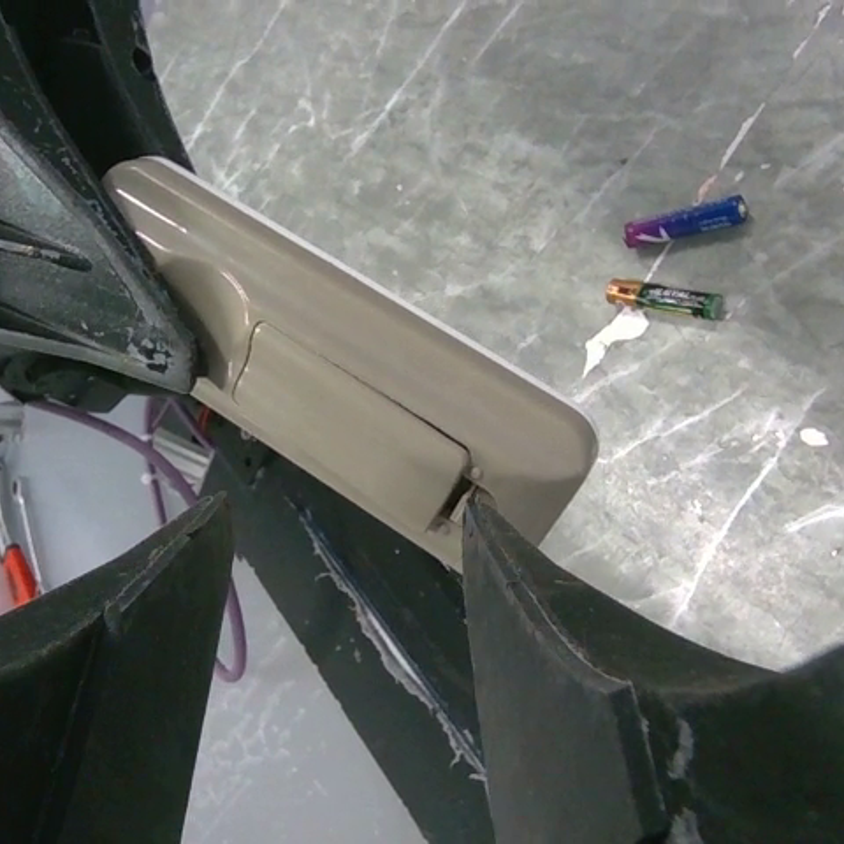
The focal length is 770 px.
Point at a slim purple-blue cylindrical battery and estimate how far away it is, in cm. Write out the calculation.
Pixel: (713, 215)
Endpoints: (625, 237), (746, 207)
Apparent size = √((746 - 625)² + (237 - 207)²) = 125 px
True size ≈ 4.3 cm
Distance = focal length · true size / apparent size = 770 · 4.3 / 125 = 26.5 cm
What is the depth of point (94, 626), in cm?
8.3
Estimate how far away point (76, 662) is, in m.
0.07
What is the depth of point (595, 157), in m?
0.32
